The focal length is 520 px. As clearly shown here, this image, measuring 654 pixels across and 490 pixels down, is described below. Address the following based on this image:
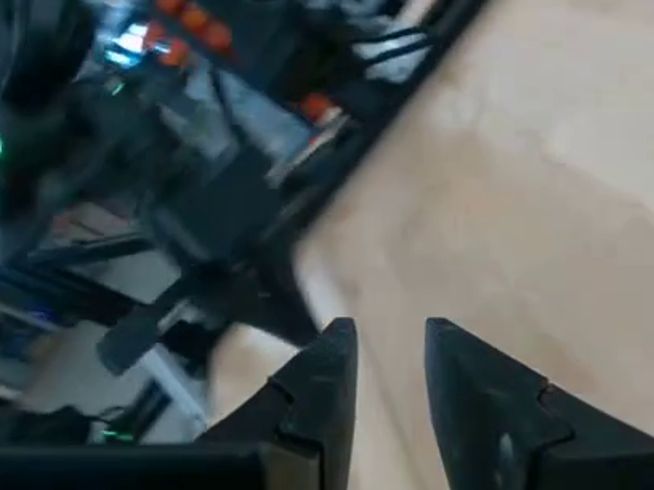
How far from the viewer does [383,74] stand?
0.531 metres

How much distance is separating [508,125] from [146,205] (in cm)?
26.4

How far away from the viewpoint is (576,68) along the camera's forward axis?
1.154 ft

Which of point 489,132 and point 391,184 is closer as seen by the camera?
point 489,132

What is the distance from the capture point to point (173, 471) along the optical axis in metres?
0.035

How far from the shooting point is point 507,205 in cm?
34.6

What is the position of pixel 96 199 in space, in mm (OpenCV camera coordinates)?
(-118, -23, 269)

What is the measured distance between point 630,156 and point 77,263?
1.706 feet

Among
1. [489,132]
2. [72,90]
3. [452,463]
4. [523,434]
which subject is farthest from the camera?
[489,132]

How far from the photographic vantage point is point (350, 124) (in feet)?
1.866

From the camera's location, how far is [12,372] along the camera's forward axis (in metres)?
5.061

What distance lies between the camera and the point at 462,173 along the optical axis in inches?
15.82

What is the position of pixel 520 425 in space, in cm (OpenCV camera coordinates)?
(2.4, 2.2, 6.3)

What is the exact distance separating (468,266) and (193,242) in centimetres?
18.8

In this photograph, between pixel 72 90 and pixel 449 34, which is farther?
pixel 449 34

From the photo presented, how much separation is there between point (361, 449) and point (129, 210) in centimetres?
21.6

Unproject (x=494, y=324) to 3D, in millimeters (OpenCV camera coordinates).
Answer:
(100, 48, 308)

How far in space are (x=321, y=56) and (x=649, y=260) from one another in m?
0.342

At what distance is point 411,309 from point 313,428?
0.322 metres

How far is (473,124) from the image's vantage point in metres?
0.421

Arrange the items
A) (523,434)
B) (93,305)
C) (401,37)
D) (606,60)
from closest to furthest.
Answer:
1. (523,434)
2. (606,60)
3. (401,37)
4. (93,305)

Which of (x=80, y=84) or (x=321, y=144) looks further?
(x=321, y=144)

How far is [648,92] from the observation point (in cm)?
29.3
